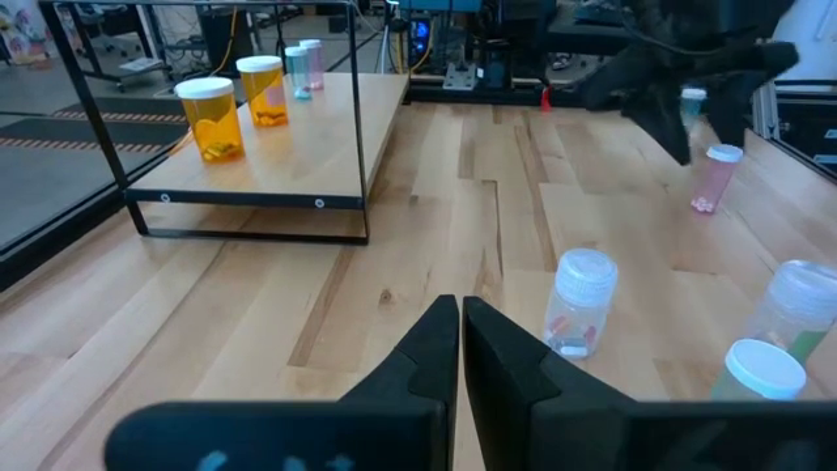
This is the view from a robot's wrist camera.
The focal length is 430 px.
(1) Advising a photographer using on-camera flash on two matching objects: which risks being underexposed, the white cap located at (763, 365) or the pink bottle located at (716, 169)?
Solution: the pink bottle
(2) If someone blew on the pink bottle located at (716, 169) from the side facing the middle of the photo, which way would it drift in the image, right or left?
Solution: right
(3) In standard image coordinates, where y grows downward, which of the pink bottle located at (716, 169) or the white cap located at (763, 365) has the smaller y value?
Solution: the pink bottle
(4) If this photo were rotated 180 degrees, which would then sit nearer the bottom edge, the white cap located at (763, 365) or the pink bottle located at (716, 169)?
Solution: the pink bottle
